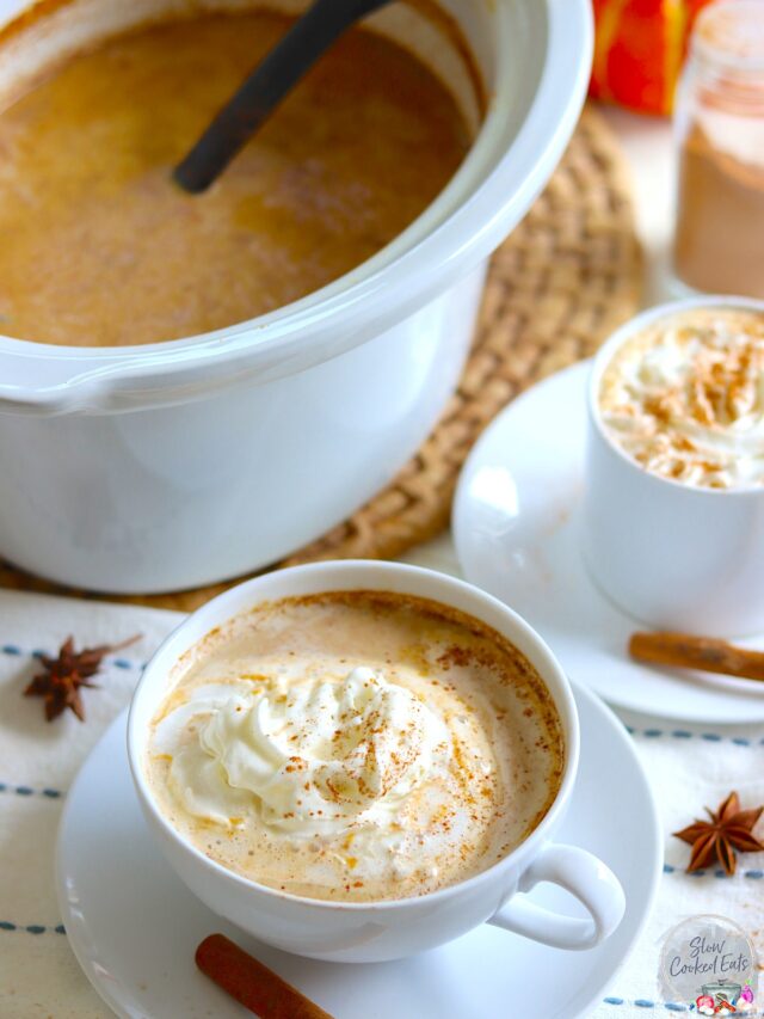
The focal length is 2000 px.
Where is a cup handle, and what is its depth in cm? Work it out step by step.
Pixel: (580, 886)
Edges: (488, 920), (620, 885)
Span in the image = √((620 − 488)² + (920 − 885)²) = 137 px
Real span ≈ 3.0 cm
Distance from the camera = focal length × real span ÷ span in the image = 2000 × 3.0 ÷ 137 = 43.8 cm
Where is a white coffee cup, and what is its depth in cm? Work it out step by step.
Pixel: (414, 912)
Edges: (156, 654), (593, 944)
Span in the image = √((593 − 156)² + (944 − 654)²) = 524 px
Real span ≈ 11.8 cm
Distance from the camera = focal length × real span ÷ span in the image = 2000 × 11.8 ÷ 524 = 45.0 cm
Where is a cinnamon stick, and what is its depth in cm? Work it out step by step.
Pixel: (253, 982)
Edges: (198, 947), (331, 1018)
Span in the image = √((331 − 198)² + (1018 − 947)²) = 151 px
Real span ≈ 3.5 cm
Distance from the camera = focal length × real span ÷ span in the image = 2000 × 3.5 ÷ 151 = 46.4 cm
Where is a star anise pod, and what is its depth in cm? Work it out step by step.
Pixel: (69, 676)
Edges: (44, 699), (139, 634)
Span in the image = √((139 − 44)² + (699 − 634)²) = 115 px
Real span ≈ 3.2 cm
Distance from the camera = focal length × real span ÷ span in the image = 2000 × 3.2 ÷ 115 = 55.7 cm
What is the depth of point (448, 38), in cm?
67.5
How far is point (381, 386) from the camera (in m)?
0.572
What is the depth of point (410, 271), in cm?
52.2
